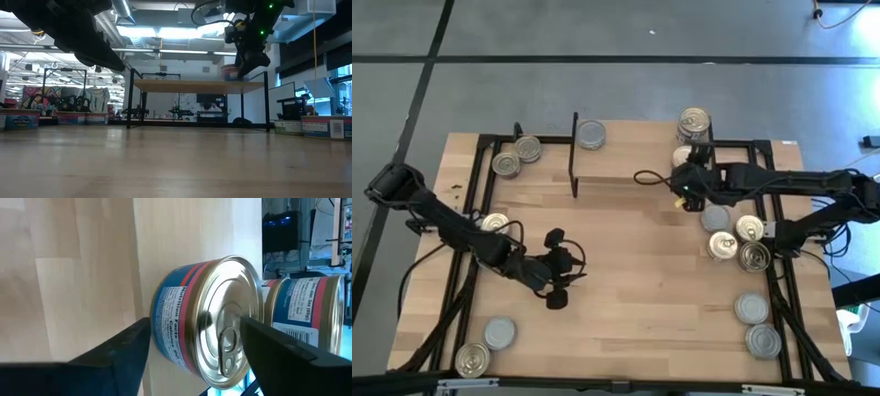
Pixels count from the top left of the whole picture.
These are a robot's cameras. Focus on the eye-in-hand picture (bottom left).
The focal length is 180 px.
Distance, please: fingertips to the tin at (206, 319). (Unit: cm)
1.4 cm
